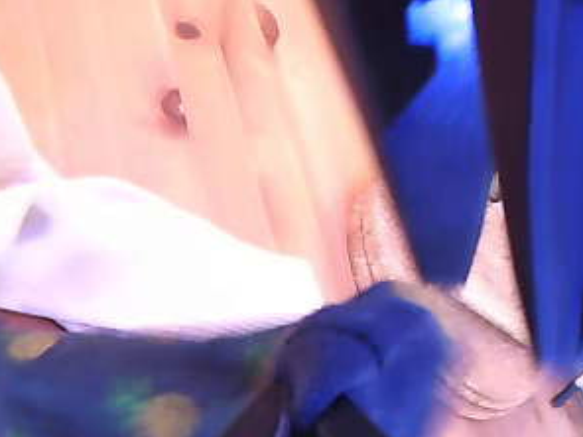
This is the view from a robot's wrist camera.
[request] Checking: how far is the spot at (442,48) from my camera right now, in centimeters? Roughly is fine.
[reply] About 17 cm
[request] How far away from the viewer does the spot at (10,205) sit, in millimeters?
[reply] About 320 mm
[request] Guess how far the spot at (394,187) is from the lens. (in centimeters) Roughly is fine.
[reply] About 17 cm
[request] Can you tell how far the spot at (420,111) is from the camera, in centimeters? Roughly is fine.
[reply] About 17 cm
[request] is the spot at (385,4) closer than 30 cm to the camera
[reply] Yep
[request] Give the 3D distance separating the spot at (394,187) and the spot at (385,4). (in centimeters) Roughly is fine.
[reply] About 3 cm
